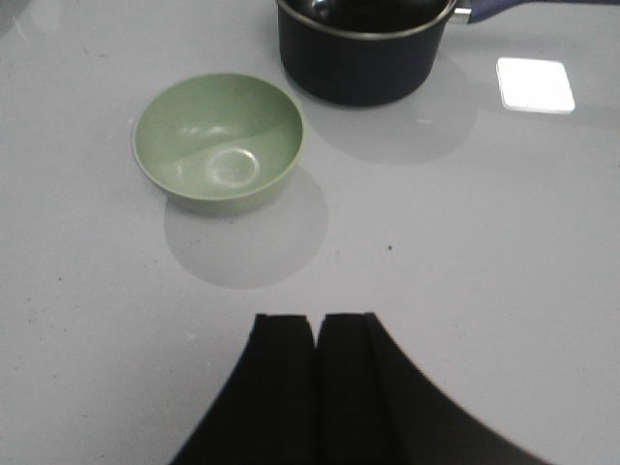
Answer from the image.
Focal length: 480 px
| the spot at [319, 386] observed depth | 9 cm |
| the spot at [466, 449] z distance from camera | 7 cm |
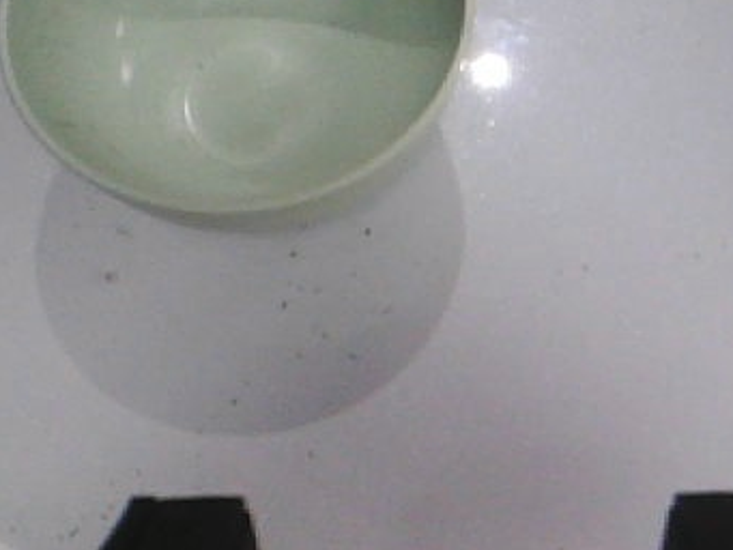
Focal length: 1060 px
| the spot at [678, 84] observed depth | 35 cm |
| the spot at [643, 181] z distance from camera | 34 cm |
